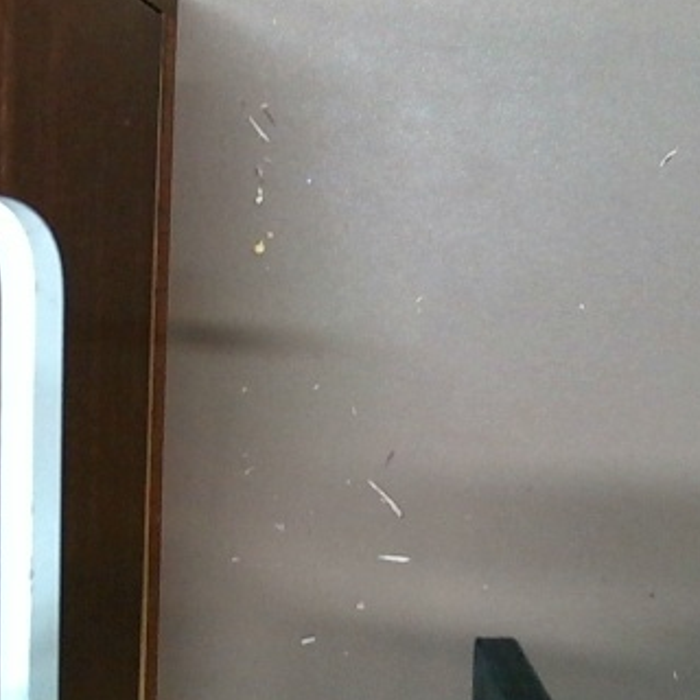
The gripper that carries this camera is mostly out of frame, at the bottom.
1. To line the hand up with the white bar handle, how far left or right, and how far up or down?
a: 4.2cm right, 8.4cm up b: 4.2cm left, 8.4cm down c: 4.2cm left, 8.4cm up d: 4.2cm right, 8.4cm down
c
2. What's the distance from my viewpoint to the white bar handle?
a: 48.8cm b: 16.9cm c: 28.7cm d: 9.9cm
b
